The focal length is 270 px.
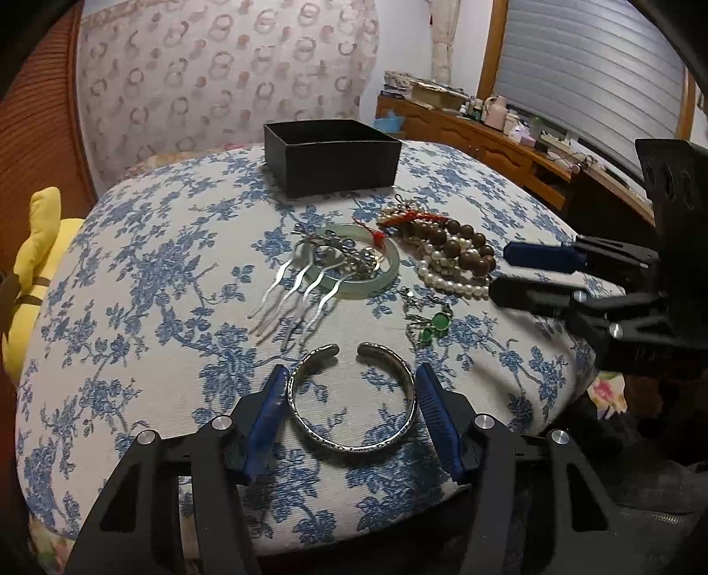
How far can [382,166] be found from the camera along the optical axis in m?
0.270

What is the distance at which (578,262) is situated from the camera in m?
0.133

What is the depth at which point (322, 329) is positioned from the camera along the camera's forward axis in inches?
6.10

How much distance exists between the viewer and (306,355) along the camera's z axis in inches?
5.29

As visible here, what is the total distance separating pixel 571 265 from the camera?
138 millimetres

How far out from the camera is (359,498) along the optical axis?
0.095 meters

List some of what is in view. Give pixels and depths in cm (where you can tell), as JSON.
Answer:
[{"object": "silver cuff bracelet", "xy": [354, 398]}, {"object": "yellow plush toy", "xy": [31, 274]}, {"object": "jade bangle", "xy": [385, 274]}, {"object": "silver hair comb", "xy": [298, 280], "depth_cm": 17.7}, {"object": "cluttered wooden desk", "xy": [487, 128], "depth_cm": 127.5}, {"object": "open black box", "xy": [332, 157], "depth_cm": 23.8}]

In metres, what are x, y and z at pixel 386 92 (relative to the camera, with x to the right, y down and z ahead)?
(0.278, -1.791, 1.819)

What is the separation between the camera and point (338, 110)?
1828 mm

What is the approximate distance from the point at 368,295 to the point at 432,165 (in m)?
0.319

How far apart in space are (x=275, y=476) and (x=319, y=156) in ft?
0.827

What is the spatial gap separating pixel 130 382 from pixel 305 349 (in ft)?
0.356

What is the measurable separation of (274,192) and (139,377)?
0.220m

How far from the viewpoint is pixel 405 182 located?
0.313 meters

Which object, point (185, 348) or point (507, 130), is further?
point (507, 130)

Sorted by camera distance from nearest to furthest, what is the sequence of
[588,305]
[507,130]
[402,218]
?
[588,305]
[402,218]
[507,130]

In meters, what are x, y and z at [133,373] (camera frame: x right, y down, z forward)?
(-0.127, 0.042, 0.115)

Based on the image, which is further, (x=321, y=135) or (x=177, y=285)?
(x=321, y=135)
